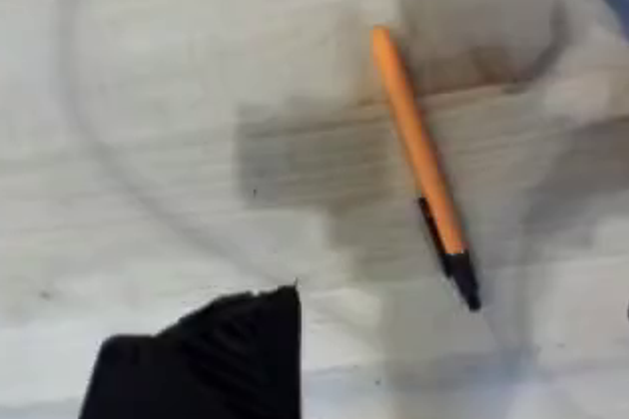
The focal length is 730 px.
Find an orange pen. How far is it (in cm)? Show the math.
Position in the image: (436, 204)
Endpoints: (375, 29), (472, 310)
Apparent size = √((472 - 375)² + (310 - 29)²) = 297 px
True size ≈ 14.5 cm
Depth = focal length × true size / apparent size = 730 × 14.5 / 297 = 35.6 cm
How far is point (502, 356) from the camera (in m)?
0.383
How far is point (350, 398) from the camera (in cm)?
39.7
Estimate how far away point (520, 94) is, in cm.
33.7
